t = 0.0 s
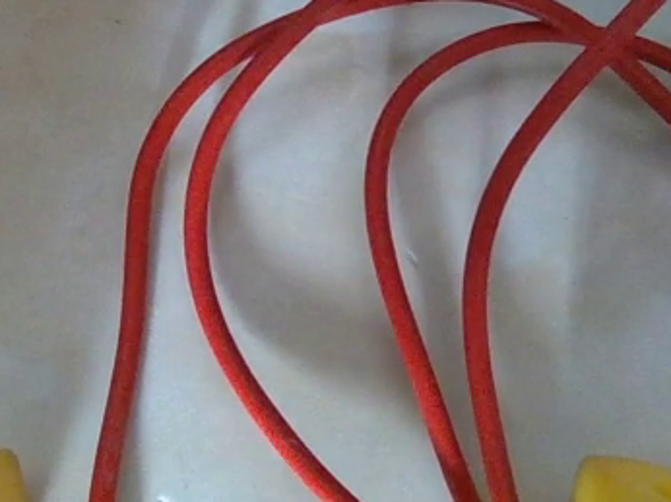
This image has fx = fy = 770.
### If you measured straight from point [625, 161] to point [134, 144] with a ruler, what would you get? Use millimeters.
74

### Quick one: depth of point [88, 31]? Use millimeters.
116

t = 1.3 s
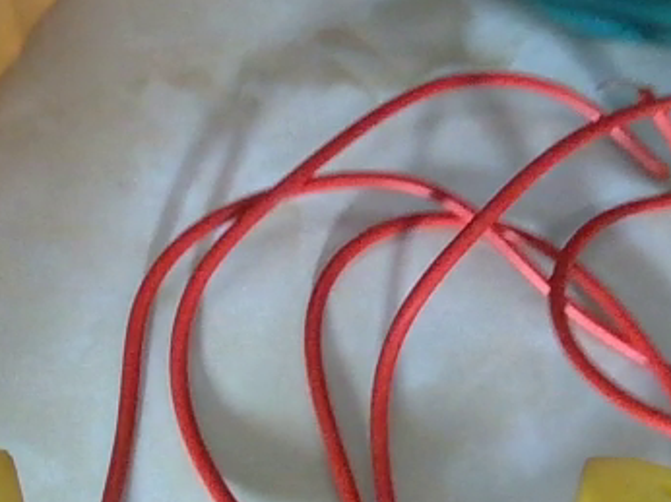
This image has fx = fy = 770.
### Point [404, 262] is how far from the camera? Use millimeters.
156

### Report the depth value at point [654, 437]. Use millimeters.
150

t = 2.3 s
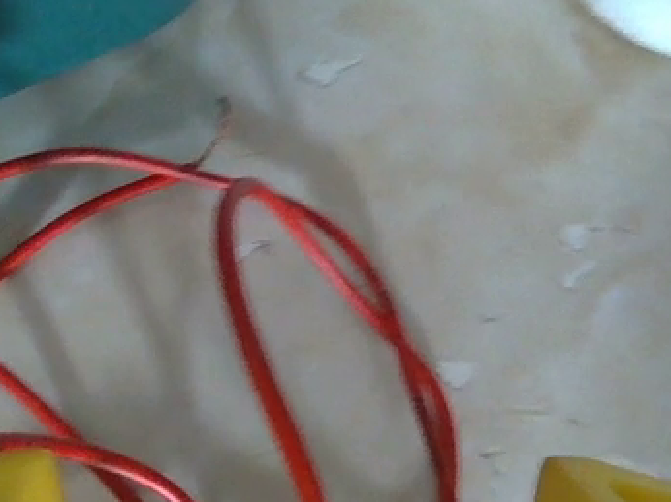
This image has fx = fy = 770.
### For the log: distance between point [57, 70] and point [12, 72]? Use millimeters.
13

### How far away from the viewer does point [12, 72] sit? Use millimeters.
147

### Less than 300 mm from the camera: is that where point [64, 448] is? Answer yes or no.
Yes.

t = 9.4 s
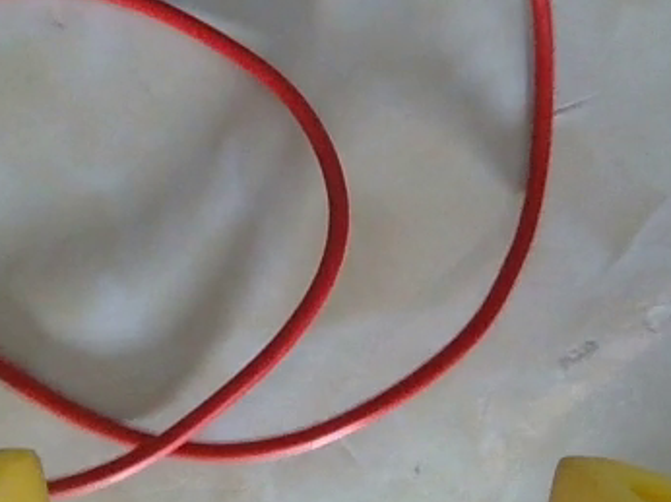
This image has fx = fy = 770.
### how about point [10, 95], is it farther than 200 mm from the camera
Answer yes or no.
No.

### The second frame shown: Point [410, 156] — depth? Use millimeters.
166

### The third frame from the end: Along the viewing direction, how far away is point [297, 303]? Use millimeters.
149

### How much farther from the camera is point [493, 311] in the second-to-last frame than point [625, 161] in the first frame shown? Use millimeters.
58

